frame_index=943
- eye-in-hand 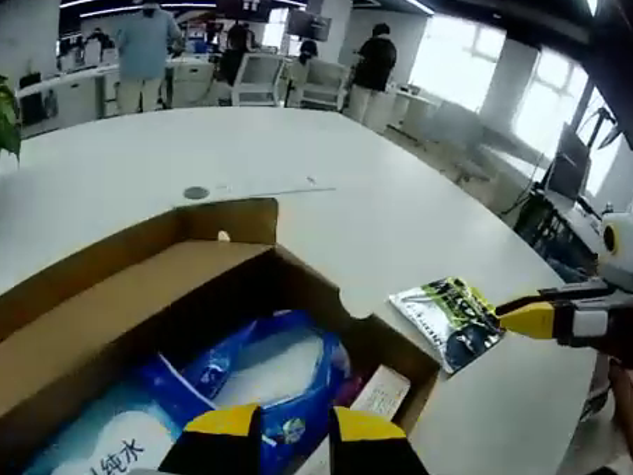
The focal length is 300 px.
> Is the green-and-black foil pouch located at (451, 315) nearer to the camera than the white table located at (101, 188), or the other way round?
The green-and-black foil pouch
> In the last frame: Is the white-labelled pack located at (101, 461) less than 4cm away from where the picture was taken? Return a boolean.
False
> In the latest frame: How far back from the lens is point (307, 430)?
15.3cm
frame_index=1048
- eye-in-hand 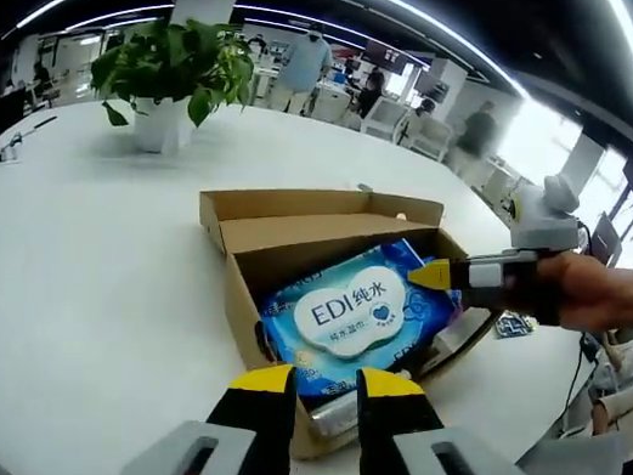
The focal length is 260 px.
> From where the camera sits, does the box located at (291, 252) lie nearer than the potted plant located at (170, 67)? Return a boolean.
True
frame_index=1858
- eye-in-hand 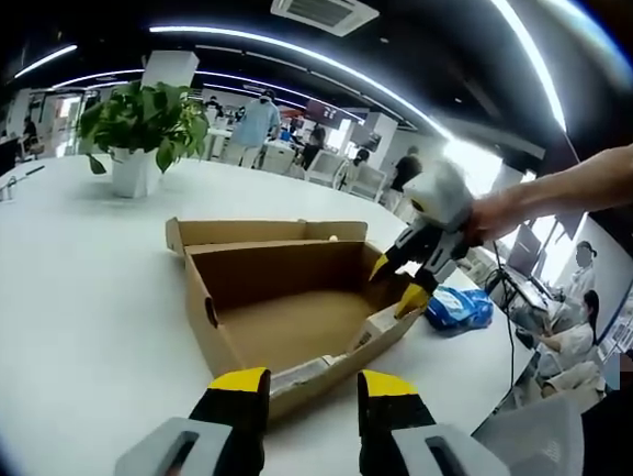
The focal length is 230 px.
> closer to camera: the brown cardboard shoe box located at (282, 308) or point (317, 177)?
The brown cardboard shoe box located at (282, 308)
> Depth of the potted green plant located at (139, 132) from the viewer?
33.3cm
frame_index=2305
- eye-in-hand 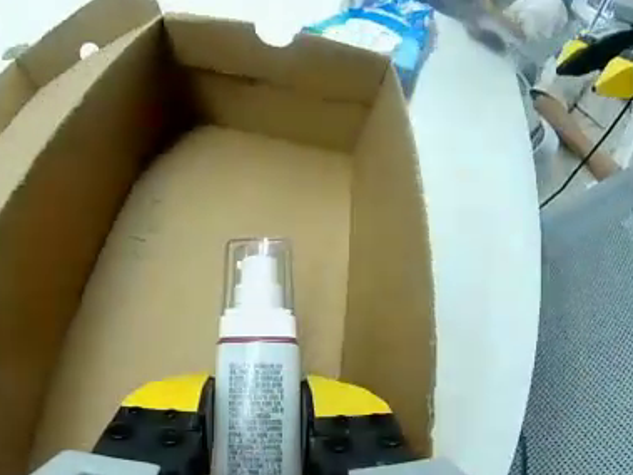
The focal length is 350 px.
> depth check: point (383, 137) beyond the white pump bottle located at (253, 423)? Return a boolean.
True
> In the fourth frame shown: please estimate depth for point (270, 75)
21.1cm
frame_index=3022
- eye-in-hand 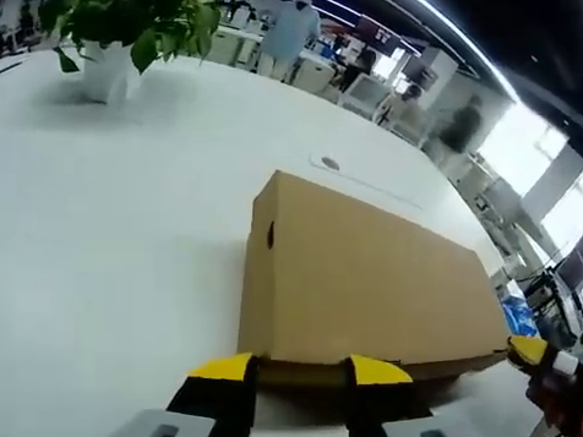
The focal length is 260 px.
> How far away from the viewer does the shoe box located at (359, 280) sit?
14.7cm
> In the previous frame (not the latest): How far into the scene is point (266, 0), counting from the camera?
42.0cm
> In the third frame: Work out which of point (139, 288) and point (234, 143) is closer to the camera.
Point (139, 288)
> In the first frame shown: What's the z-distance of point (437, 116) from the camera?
368.3cm
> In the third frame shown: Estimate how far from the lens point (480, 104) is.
253.5cm
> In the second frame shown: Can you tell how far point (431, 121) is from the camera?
272.5cm
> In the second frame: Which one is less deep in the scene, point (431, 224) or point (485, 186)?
Point (431, 224)
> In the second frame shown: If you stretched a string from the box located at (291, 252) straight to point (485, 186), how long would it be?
473.6cm
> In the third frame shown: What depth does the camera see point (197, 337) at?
20.3cm
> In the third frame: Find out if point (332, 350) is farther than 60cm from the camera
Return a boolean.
False
